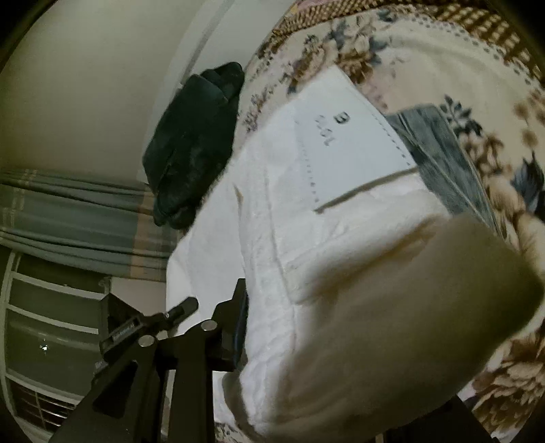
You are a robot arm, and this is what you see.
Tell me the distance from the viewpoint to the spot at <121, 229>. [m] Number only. 1.42
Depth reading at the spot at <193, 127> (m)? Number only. 0.83
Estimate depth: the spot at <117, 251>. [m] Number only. 1.35
